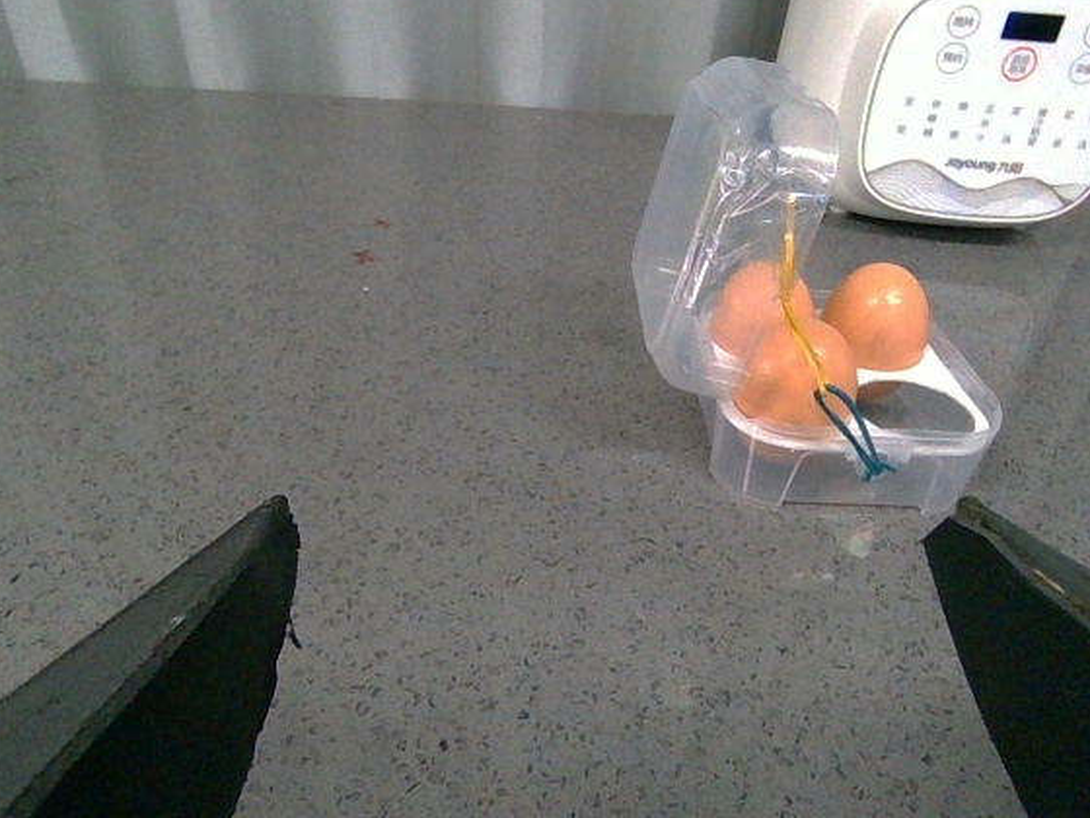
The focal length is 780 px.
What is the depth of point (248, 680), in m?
0.086
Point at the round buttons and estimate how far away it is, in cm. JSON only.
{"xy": [964, 20], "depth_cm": 42.9}
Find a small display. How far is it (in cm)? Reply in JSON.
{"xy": [1032, 26], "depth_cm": 42.6}
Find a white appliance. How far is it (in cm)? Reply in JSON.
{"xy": [983, 69], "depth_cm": 44.0}
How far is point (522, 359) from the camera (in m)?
0.353
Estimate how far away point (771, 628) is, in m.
0.231
